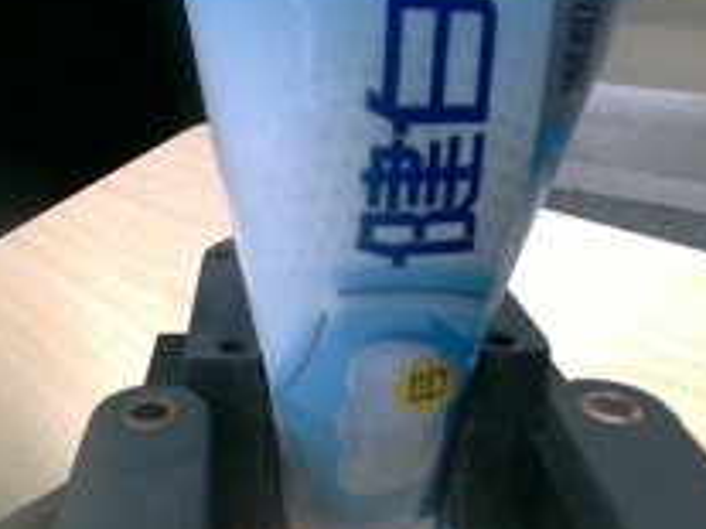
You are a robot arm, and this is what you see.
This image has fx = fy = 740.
depth at the tube at (397, 165)	58 millimetres
the spot at pixel (393, 520) depth	83 millimetres
depth to the spot at pixel (530, 373)	80 millimetres
